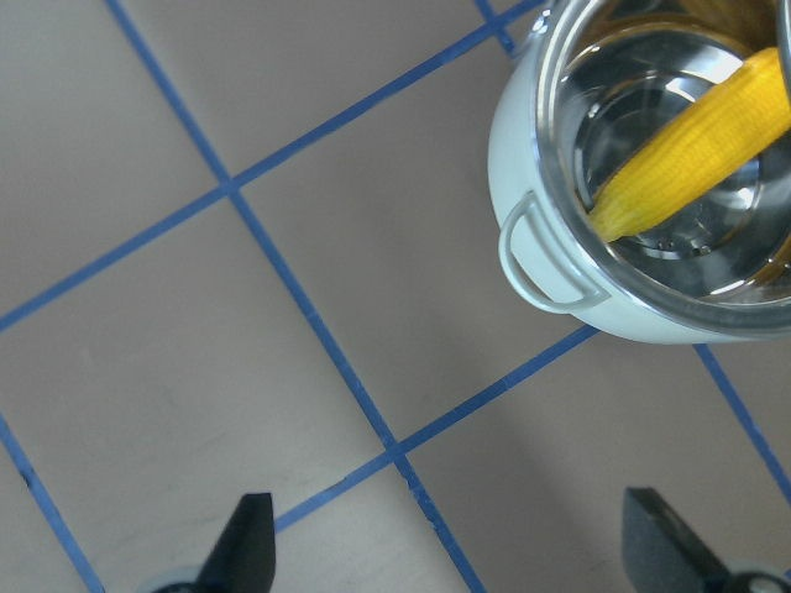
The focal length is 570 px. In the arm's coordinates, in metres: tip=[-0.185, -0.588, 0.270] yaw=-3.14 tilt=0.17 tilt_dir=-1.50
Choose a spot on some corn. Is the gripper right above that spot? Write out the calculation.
Corn: at (743, 114)
Where the gripper would land: (420, 398)
Gap right in the image: about 0.194 m
Gap up in the image: about 0.179 m
Image right, in the arm's axes = (cos(yaw), sin(yaw)) = (cos(-3.14), sin(-3.14)) = (-1.000, -0.002)
Image up, in the arm's axes = (-sin(yaw), cos(yaw)) = (0.002, -1.000)
Move = gap right * image right + gap up * image up = 0.194 * (-1.000, -0.002) + 0.179 * (0.002, -1.000) = (-0.194, -0.179) m
Goal = tip + move = (-0.185, -0.588) + (-0.194, -0.179) = (-0.379, -0.767) m
Length of the move = sqrt((-0.194)^2 + (-0.179)^2) = 0.264 m
Lined up (within 0.02 m)? 0.264 >= 0.02, so no
